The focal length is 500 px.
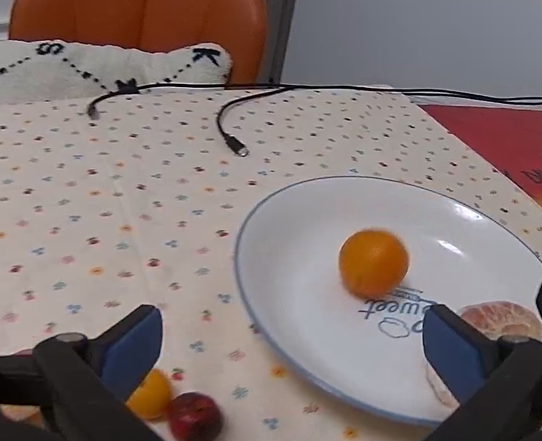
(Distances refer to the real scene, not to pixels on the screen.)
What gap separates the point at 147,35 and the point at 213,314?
755mm

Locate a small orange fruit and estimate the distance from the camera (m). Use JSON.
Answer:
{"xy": [153, 394], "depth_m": 0.216}

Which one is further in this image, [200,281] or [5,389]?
[200,281]

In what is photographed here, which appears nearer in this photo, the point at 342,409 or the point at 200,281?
the point at 342,409

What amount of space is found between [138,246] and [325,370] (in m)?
0.148

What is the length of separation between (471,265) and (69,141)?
1.153 ft

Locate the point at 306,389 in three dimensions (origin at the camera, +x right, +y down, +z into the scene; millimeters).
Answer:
(18, 89, 251)

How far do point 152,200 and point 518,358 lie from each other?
315 millimetres

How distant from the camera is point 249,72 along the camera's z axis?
0.841 m

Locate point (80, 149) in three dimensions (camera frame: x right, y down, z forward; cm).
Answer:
(-16.7, -6.0, 41.1)

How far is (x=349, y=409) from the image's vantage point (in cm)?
24.3

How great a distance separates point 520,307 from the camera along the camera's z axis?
28.1 cm

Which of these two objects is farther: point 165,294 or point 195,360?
point 165,294

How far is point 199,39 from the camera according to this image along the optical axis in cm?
86.7

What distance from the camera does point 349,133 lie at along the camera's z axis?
0.513 m

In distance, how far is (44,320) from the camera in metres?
0.256

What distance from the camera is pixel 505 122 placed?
661mm

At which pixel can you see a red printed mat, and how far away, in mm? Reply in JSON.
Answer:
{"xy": [521, 143], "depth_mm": 609}

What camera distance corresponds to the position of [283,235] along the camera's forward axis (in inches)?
12.45
